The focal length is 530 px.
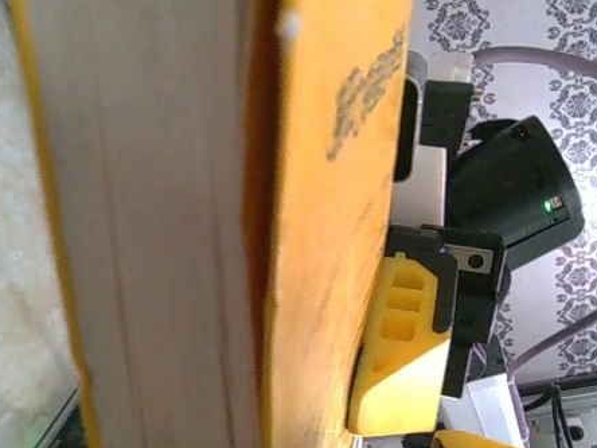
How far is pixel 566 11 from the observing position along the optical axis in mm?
618

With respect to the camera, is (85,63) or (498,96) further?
(498,96)

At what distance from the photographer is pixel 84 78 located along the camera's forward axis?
3.8cm

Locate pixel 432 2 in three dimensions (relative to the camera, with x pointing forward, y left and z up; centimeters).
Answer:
(62.3, -15.7, 25.8)

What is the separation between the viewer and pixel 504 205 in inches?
10.49

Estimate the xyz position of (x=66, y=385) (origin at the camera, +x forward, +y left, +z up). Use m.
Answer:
(0.535, 0.236, -0.164)

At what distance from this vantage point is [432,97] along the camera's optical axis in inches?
7.53

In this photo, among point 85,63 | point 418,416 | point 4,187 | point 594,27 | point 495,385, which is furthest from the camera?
point 594,27

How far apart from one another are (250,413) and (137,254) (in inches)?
0.64

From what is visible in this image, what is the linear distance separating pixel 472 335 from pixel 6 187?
0.47 meters

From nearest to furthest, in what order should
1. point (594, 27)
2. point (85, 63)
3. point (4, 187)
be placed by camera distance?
point (85, 63)
point (4, 187)
point (594, 27)

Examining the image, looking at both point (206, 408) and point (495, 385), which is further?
point (495, 385)

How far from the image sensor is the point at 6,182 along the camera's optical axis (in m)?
0.52

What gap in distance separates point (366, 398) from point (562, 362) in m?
0.78

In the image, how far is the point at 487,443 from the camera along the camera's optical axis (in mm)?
80

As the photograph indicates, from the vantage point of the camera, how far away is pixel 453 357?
8.71 inches

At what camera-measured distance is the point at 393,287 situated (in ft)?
0.60

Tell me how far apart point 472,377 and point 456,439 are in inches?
11.04

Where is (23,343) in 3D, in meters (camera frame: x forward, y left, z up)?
(0.486, 0.252, -0.110)

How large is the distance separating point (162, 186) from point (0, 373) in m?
0.49

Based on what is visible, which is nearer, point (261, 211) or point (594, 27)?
point (261, 211)

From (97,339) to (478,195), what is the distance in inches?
10.03

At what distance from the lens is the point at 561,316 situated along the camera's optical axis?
0.77m
